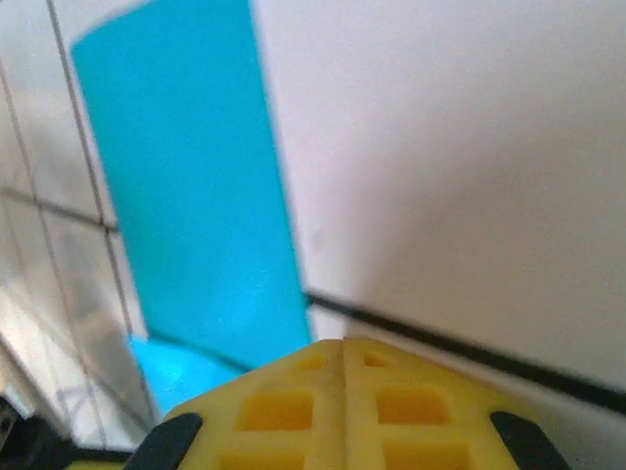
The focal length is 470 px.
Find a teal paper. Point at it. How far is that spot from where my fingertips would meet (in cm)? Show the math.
Where the fingertips would meet: pixel (343, 363), depth ~ 9.3 cm
Teal paper: pixel (171, 71), depth ~ 11.6 cm
Ahead = object depth - fingertip depth = 11.6 - 9.3 = 2.3 cm
Right of the fingertips ~ -4.2 cm
Down from the fingertips ~ -6.4 cm
Total distance = sqrt(ahead**2 + right**2 + down**2) = sqrt(2.3**2 + (-4.2)**2 + (-6.4)**2) = 8.0 cm
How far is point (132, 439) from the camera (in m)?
0.237
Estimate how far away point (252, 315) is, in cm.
11.9
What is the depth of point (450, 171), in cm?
6.8
